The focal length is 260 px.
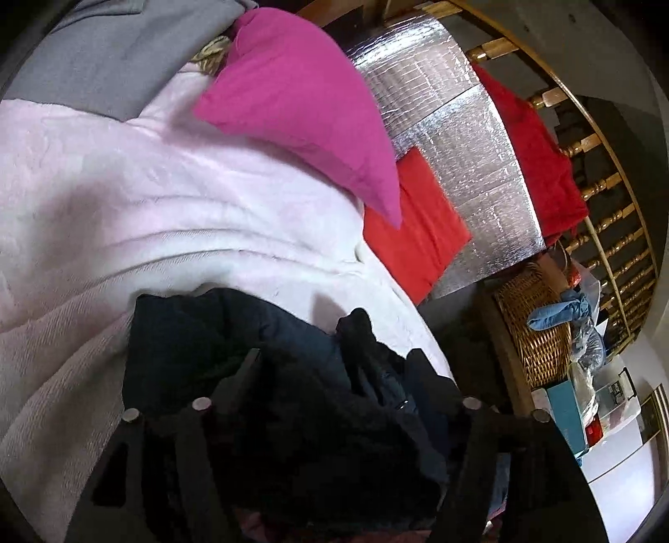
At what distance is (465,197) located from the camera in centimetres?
78.6

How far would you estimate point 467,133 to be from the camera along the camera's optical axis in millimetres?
641

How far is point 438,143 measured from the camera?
2.263 feet

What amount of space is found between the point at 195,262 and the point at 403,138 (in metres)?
0.760

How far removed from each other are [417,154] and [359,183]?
1.626 feet

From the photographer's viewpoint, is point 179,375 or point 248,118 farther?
point 248,118

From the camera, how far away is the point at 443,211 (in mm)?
770

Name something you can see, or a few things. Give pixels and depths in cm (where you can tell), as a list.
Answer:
- magenta pillow (305, 96): 20.7 cm
- red cushion (418, 234): 72.7 cm
- grey garment (105, 50)
- wicker basket (535, 330): 64.1 cm
- silver foil panel (460, 138): 66.0 cm
- dark navy jacket (268, 334)

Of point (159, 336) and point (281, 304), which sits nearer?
point (159, 336)

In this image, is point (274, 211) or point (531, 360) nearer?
point (274, 211)

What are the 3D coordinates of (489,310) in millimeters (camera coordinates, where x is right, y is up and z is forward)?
(606, -95, 872)

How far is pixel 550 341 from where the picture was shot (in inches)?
23.94

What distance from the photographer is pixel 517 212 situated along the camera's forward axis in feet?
2.492

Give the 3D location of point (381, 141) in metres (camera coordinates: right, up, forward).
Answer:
(0.070, 0.214, 0.334)

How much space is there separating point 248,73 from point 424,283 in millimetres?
752

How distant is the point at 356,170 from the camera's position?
0.316m

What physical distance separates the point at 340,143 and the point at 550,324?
2.606ft

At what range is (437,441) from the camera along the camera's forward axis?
71 millimetres
